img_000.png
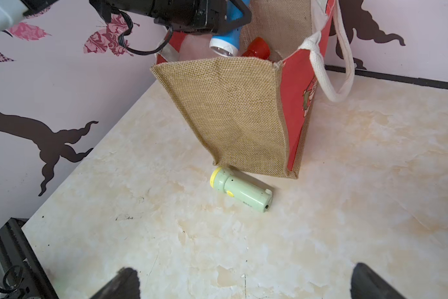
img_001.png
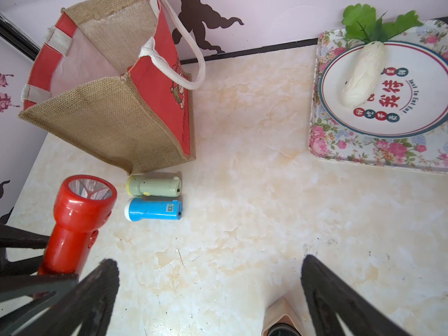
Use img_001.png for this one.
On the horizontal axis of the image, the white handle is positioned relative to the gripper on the left.
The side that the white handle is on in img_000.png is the right.
